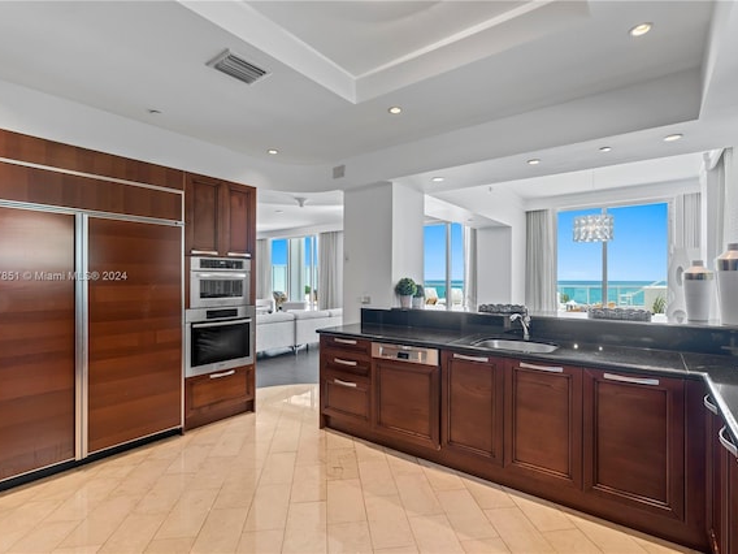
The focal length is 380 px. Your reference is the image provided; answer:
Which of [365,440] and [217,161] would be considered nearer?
[365,440]

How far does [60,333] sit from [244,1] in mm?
2506

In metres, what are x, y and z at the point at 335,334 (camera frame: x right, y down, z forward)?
(-0.30, 0.52, 3.44)

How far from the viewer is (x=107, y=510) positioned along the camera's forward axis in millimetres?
2350

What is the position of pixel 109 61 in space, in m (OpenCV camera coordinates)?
(-1.63, -1.35, 2.43)

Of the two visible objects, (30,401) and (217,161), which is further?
(217,161)

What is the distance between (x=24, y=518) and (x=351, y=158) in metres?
3.84

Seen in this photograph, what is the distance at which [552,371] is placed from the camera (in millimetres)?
2315

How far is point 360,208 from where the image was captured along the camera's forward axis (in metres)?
4.32

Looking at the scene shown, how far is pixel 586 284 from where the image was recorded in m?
7.23

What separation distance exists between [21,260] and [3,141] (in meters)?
0.78

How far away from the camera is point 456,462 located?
2.81m

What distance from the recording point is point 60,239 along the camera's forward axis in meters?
2.76

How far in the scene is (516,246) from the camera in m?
7.28

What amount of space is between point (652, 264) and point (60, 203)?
811cm

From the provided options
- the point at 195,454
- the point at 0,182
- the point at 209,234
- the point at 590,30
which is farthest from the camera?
the point at 209,234

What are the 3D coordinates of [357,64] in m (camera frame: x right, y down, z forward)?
(-0.08, -1.49, 2.68)

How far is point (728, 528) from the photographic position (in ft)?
4.73

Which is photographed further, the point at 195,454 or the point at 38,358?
the point at 195,454

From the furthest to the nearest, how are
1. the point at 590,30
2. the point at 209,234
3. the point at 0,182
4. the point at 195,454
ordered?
the point at 209,234
the point at 195,454
the point at 0,182
the point at 590,30

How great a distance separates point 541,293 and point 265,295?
25.6 ft

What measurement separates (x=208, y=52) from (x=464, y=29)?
1546 mm

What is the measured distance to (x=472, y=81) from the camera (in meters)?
2.52
